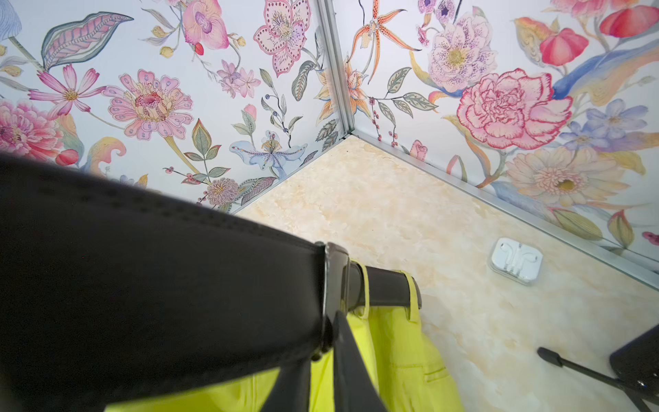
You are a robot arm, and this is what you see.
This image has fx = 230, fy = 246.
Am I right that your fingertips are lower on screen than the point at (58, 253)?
Yes.
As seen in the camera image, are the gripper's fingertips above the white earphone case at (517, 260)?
No.
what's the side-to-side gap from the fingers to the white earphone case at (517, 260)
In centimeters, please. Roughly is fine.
30 centimeters right, more or less.
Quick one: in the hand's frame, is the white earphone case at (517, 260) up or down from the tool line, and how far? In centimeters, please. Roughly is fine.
Move the gripper 15 centimeters down.
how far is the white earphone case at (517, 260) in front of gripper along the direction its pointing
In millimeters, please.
Around 215 millimeters to go.
